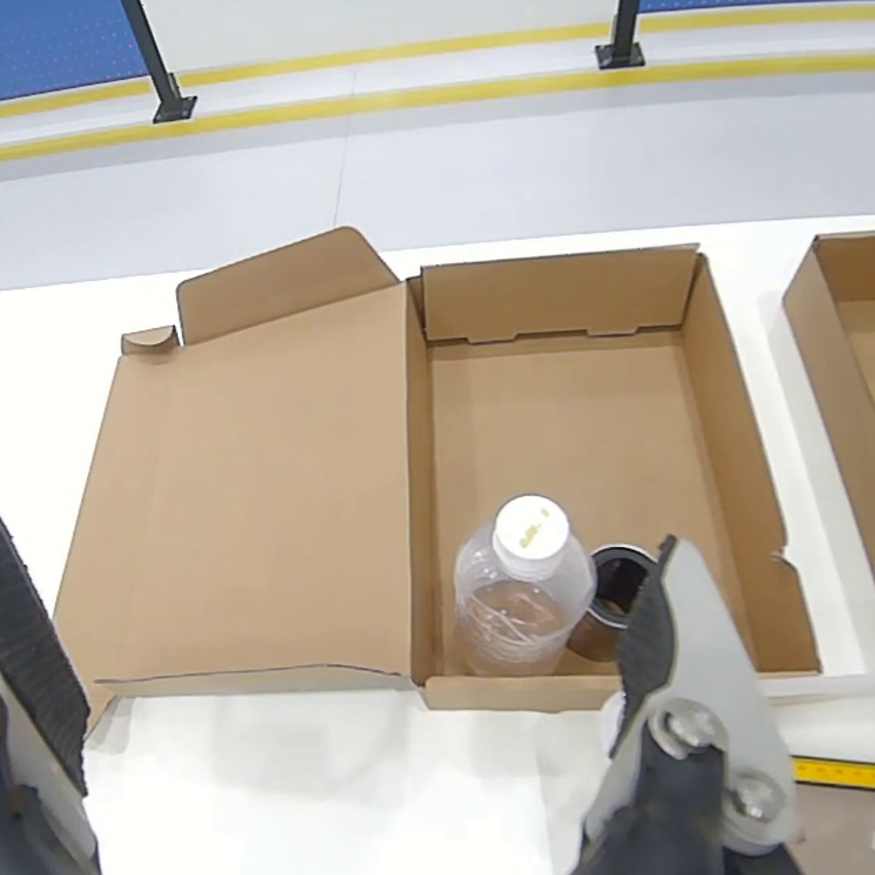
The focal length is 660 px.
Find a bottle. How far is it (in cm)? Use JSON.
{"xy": [527, 579], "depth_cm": 28.4}
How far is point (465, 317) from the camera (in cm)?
52.9
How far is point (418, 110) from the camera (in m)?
2.056
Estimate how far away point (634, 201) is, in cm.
171.9
